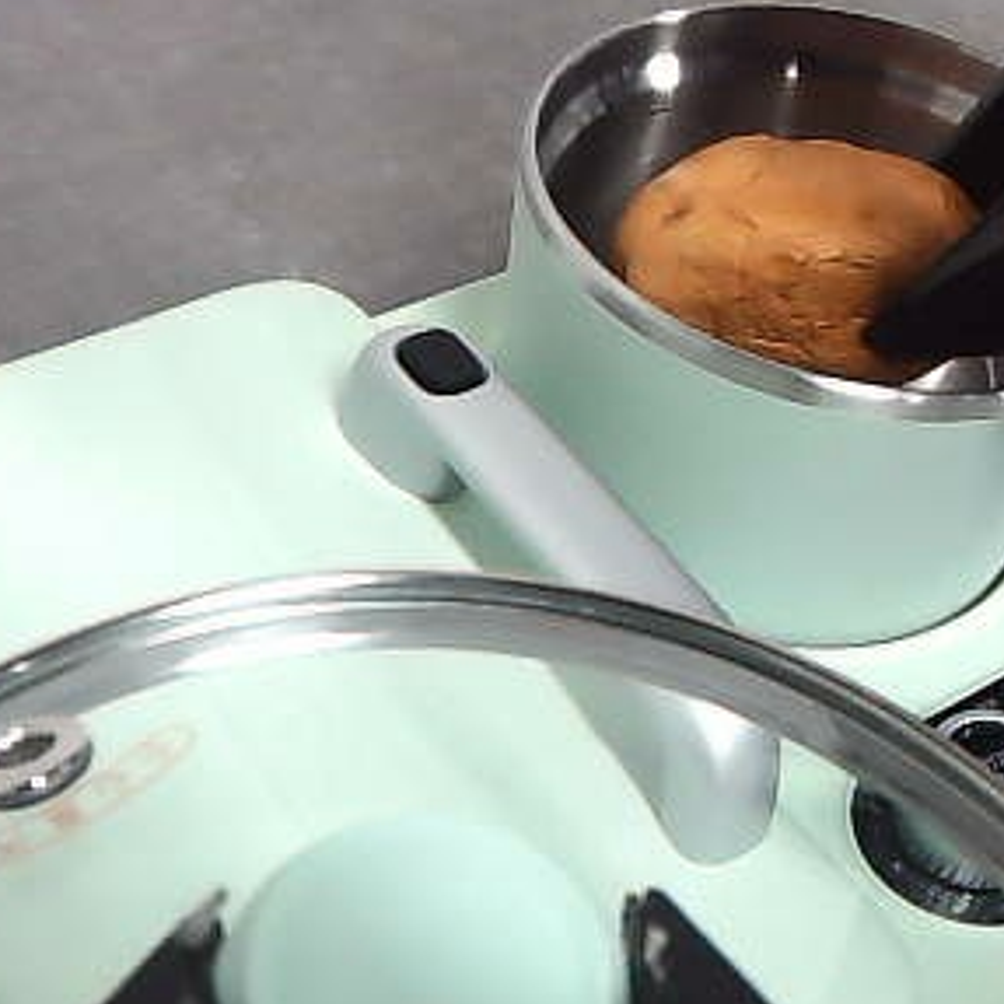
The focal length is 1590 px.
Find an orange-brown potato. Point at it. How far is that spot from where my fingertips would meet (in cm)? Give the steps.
Where the fingertips would meet: pixel (437, 957), depth ≈ 12.3 cm
Orange-brown potato: pixel (774, 243), depth ≈ 38.0 cm
Ahead = object depth − fingertip depth = 38.0 − 12.3 = 25.7 cm
Right of the fingertips ≈ 8.3 cm
Down from the fingertips ≈ -10.9 cm
Distance = √(ahead² + right² + down²) = √(25.7² + 8.3² + (-10.9)²) = 29.1 cm
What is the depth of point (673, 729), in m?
0.307
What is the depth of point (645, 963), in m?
0.106
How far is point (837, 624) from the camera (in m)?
0.394
